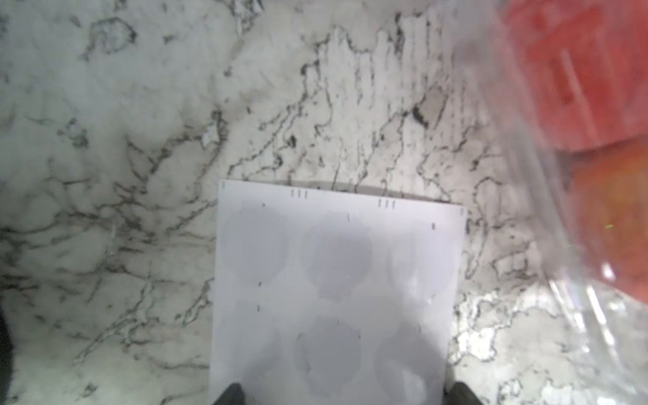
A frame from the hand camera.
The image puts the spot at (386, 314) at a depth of 7.9 cm.
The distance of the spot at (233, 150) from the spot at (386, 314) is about 5.8 cm.
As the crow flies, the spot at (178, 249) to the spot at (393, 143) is 6.4 cm.
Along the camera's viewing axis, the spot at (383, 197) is 7.9 cm out.
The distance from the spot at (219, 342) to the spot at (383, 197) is 6.0 cm.
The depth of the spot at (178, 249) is 8.5 cm.
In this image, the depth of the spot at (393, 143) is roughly 7.8 cm.
